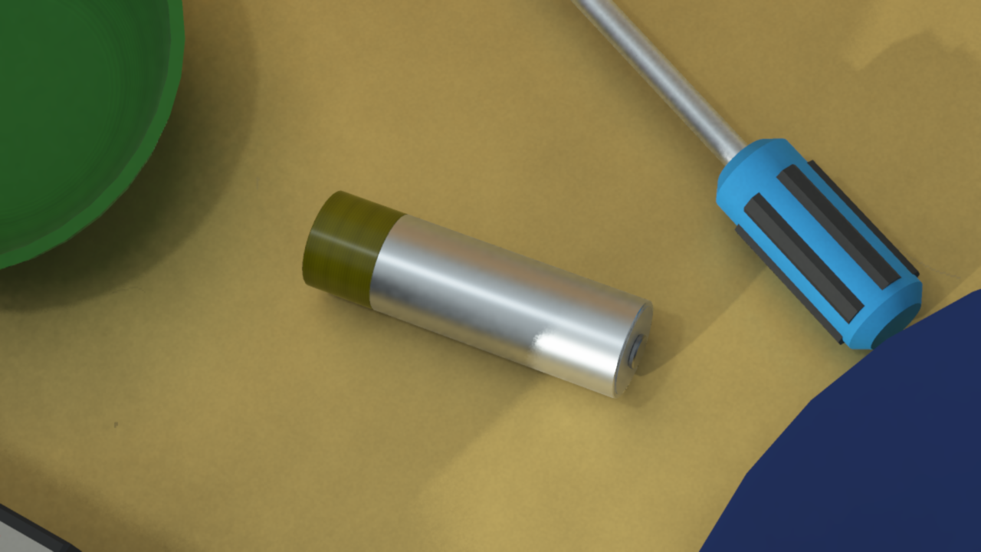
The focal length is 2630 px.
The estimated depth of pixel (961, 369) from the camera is fifty-one centimetres.
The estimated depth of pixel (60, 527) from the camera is fifty-five centimetres.
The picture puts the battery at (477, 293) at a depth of fifty-three centimetres.
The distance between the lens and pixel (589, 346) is fifty-two centimetres.
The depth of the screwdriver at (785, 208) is fifty-two centimetres.
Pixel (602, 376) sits fifty-two centimetres from the camera.
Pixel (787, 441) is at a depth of fifty centimetres.
